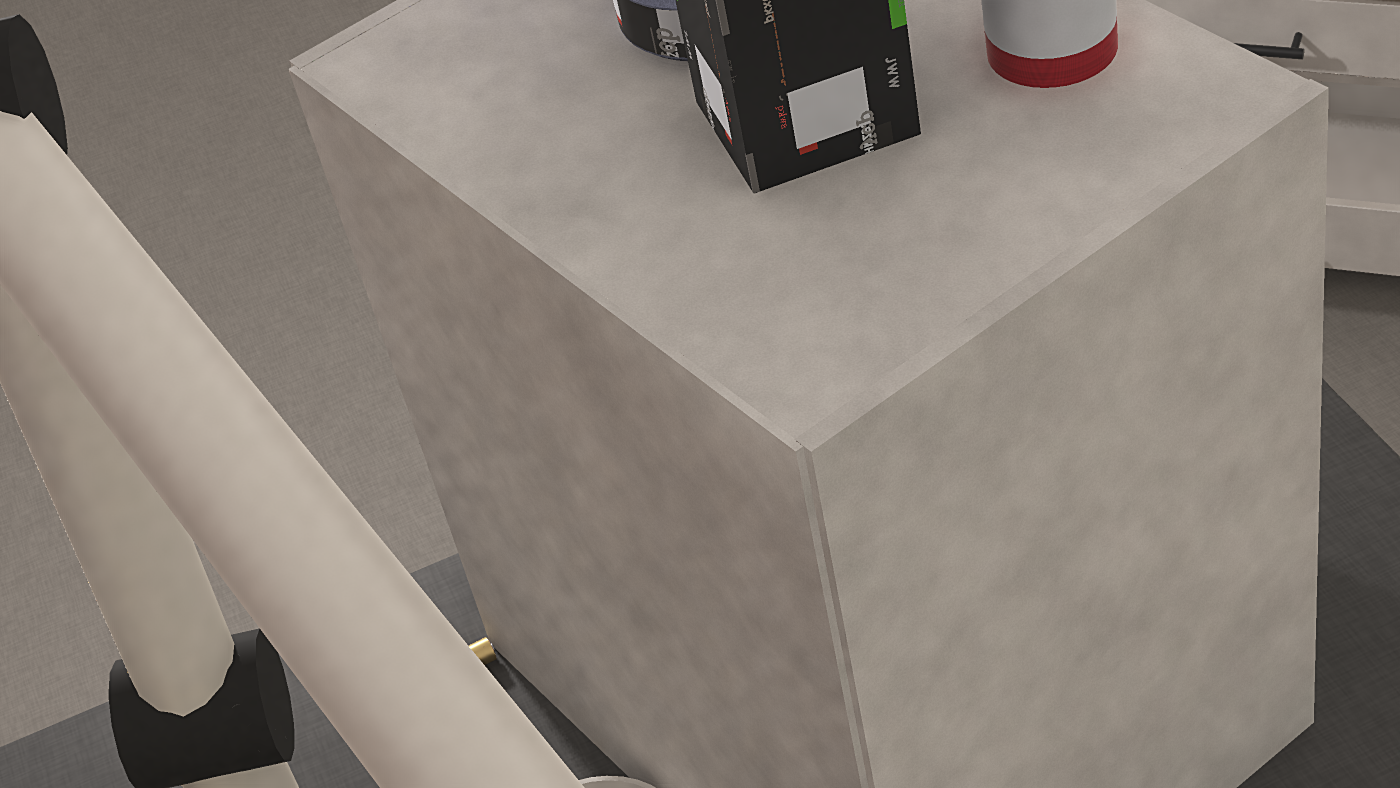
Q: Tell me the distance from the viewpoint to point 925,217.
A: ~0.93 meters.
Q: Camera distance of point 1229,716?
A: ~1.16 meters.
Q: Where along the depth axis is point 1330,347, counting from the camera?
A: ~2.56 meters.
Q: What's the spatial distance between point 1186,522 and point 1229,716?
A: ~0.16 meters.
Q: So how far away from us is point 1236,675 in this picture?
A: ~1.14 meters.
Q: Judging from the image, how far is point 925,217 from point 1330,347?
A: ~1.74 meters.
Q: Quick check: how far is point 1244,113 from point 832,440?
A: ~0.23 meters.
